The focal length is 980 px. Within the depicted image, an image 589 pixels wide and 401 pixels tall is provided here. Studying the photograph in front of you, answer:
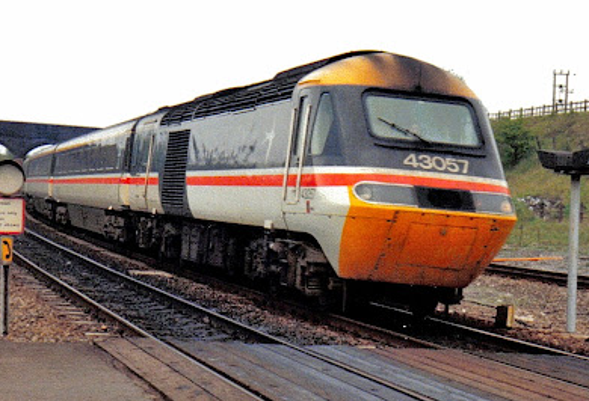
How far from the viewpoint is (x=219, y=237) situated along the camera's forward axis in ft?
58.1

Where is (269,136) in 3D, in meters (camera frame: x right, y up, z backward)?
(-0.37, 0.95, -14.60)

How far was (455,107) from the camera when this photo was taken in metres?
13.0

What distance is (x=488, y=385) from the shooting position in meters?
8.81

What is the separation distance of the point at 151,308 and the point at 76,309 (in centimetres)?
111

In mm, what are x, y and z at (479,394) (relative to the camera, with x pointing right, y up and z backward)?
(1595, -1673, -8404)

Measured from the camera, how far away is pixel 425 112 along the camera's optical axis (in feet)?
42.0

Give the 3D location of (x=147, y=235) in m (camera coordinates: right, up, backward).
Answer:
(-3.44, -0.83, -23.03)

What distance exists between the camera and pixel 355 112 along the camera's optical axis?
12448 mm

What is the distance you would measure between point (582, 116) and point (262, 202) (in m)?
68.3

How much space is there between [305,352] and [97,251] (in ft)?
58.2

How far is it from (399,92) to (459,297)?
9.33ft

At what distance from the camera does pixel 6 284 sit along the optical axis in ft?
38.3

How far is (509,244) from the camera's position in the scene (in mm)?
35935

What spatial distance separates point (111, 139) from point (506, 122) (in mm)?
46830

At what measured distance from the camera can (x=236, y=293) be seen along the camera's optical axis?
16800 mm

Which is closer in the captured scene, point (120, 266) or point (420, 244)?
point (420, 244)

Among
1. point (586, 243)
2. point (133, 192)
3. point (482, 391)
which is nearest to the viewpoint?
point (482, 391)

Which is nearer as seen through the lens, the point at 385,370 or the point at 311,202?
the point at 385,370

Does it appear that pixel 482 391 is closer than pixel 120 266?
Yes

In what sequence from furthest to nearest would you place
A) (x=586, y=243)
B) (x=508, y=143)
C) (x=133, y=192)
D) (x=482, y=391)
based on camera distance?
(x=508, y=143)
(x=586, y=243)
(x=133, y=192)
(x=482, y=391)

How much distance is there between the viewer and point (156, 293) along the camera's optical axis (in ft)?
53.4

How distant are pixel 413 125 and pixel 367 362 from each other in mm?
3890
